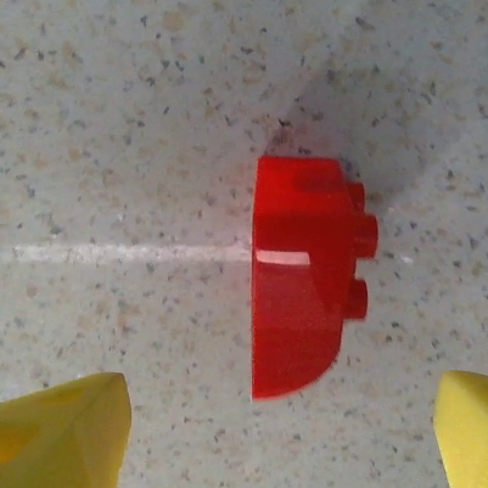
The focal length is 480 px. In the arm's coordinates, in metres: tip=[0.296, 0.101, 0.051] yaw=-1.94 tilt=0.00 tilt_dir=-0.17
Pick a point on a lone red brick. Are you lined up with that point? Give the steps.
Lone red brick: pixel (299, 287)
Going straight down, the gripper lands at: (281, 359)
Gap right in the picture ≈ 0.004 m
Gap up in the picture ≈ 0.019 m
Picture right, in the arm's axes = (cos(yaw), sin(yaw)) = (cos(-1.94), sin(-1.94)) = (-0.361, -0.933)
Picture up, in the arm's axes = (-sin(yaw), cos(yaw)) = (0.933, -0.361)
Move = gap right × picture right + gap up × picture up = 0.004 × (-0.361, -0.933) + 0.019 × (0.933, -0.361) = (0.016, -0.011) m
Target = tip + move = (0.296, 0.101) + (0.016, -0.011) = (0.312, 0.090) m
Length of the move = √(0.016² + (-0.011)²) = 0.019 m
Lined up (within 0.02 m)? 0.019 < 0.02, so yes
